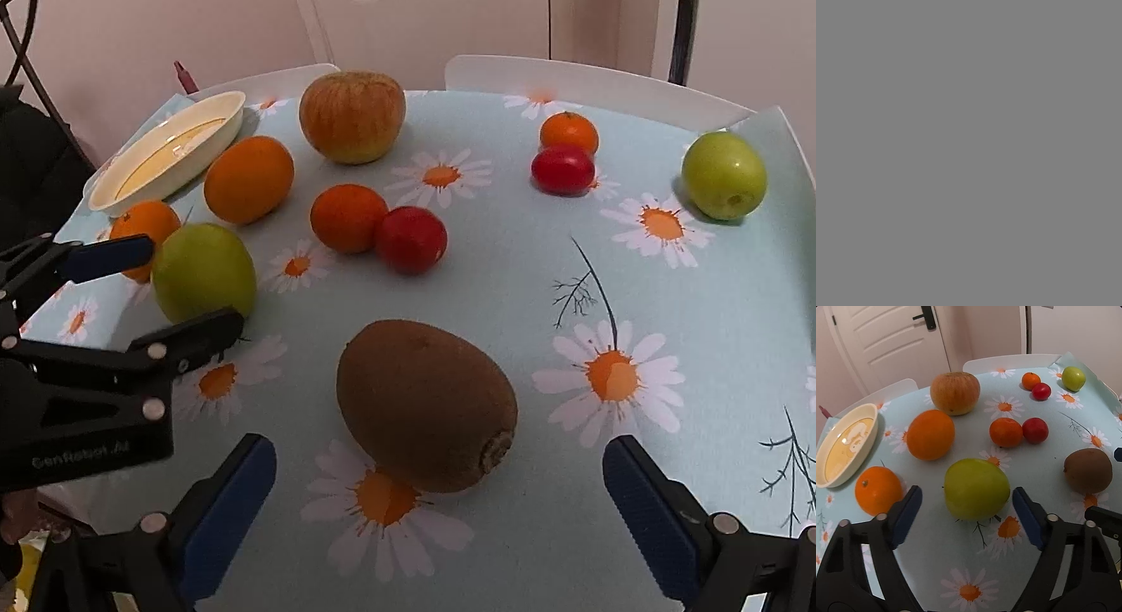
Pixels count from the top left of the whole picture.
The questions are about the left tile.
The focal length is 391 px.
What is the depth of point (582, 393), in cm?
13.8
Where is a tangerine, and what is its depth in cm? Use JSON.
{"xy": [348, 216], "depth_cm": 17.3}
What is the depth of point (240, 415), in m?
0.15
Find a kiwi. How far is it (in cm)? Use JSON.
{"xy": [425, 407], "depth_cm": 10.7}
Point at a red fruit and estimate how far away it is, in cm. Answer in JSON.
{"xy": [410, 240], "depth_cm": 16.4}
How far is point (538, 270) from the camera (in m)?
0.17
